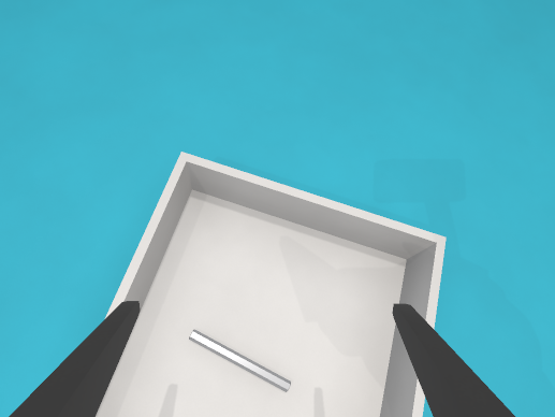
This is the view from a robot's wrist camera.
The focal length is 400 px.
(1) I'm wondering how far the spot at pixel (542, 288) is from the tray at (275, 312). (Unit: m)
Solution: 0.191 metres
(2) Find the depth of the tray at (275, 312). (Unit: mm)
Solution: 252 millimetres
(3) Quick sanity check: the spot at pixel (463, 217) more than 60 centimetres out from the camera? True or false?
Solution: False
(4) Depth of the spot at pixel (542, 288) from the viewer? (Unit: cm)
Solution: 28.3 centimetres
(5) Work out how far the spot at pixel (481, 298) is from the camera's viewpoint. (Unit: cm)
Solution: 27.5 centimetres
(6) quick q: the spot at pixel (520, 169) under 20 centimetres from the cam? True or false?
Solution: False
